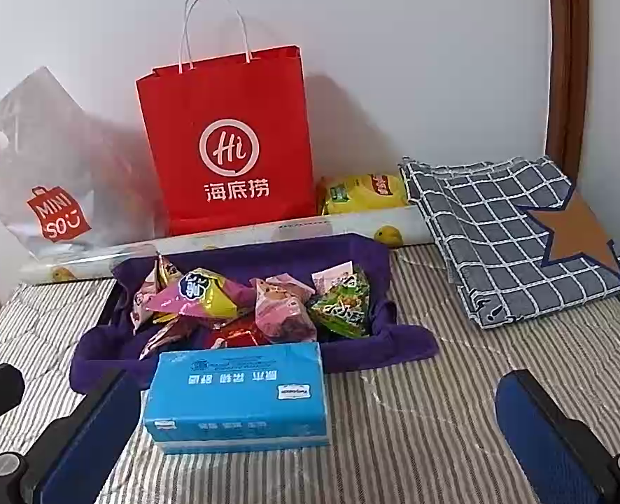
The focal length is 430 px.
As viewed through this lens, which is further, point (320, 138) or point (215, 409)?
point (320, 138)

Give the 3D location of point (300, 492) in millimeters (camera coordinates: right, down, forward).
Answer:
(-9, 198, 317)

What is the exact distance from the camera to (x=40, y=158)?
50.7 centimetres

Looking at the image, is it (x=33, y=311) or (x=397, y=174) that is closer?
(x=33, y=311)

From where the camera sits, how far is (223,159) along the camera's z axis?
0.588 m

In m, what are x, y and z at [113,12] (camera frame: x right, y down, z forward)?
(-0.318, -0.384, 0.567)

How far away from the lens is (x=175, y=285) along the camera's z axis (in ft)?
1.533

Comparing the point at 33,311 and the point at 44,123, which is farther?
the point at 33,311

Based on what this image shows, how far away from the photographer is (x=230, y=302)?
1.478 feet

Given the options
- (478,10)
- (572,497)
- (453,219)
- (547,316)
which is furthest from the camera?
(478,10)

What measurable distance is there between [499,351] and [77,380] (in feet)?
1.524

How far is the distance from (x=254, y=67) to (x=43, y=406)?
0.487 meters

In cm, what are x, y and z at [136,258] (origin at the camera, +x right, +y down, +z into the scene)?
(-24.6, 1.0, 58.1)

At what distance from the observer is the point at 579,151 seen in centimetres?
66.4

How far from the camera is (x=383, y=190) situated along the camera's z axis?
67.7 centimetres

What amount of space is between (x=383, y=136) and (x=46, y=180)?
0.541 m

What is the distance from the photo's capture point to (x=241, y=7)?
1.919ft

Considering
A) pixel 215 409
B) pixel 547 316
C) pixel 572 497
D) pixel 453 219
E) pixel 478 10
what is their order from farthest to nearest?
pixel 478 10
pixel 453 219
pixel 547 316
pixel 215 409
pixel 572 497

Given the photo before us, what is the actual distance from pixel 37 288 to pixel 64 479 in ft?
2.197

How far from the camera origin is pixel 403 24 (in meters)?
0.609

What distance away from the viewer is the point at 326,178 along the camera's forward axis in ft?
2.321

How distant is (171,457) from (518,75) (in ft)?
2.512

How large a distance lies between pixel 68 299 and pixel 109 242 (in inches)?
4.26
